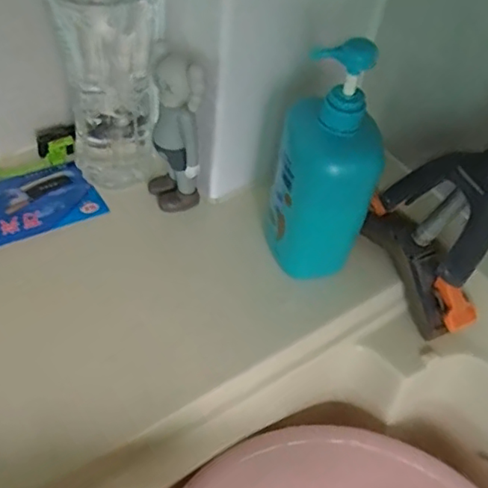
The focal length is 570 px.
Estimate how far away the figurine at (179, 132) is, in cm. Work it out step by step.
Endpoints: (179, 53), (171, 212)
Actual span ≈ 16.6 cm
Apparent span = sqrt((179 - 171)^2 + (212 - 53)^2) = 159 px
Depth = focal length * actual span / apparent span = 570 * 16.6 / 159 = 59.5 cm
